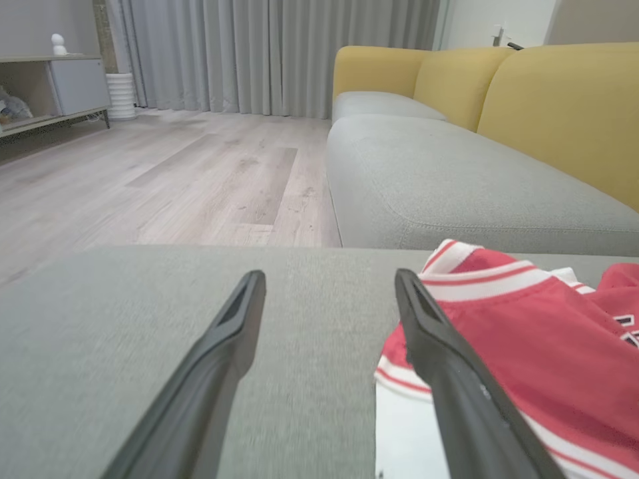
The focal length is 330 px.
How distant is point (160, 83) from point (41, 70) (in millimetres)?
1535

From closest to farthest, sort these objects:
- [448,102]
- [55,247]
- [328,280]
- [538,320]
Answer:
1. [538,320]
2. [328,280]
3. [55,247]
4. [448,102]

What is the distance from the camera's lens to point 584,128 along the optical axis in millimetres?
858

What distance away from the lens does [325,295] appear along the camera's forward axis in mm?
287

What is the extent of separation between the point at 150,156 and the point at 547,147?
1.951 meters

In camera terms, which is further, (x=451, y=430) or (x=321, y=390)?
(x=321, y=390)

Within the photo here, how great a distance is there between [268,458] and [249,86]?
3.676 meters

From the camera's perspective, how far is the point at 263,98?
11.229 feet

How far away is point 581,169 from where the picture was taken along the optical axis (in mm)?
853

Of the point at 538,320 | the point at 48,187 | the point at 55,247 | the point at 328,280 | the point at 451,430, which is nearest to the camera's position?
the point at 451,430

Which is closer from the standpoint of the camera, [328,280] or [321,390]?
[321,390]

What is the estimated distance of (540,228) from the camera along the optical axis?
0.557 metres

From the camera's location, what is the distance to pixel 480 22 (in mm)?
2208

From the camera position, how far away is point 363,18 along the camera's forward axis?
3.109 meters

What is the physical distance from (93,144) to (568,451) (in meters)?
2.579

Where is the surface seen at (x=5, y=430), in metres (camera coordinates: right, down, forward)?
(-0.179, 0.109, 0.175)

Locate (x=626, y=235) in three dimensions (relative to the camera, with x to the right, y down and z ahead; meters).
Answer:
(0.585, -0.009, 0.584)

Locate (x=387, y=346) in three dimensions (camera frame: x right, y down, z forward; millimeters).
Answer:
(48, 76, 226)

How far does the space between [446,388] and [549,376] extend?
15.6cm

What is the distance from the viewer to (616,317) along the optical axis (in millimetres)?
227

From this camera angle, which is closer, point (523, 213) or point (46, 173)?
point (523, 213)

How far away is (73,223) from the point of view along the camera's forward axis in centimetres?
117.2

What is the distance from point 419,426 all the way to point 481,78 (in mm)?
1700
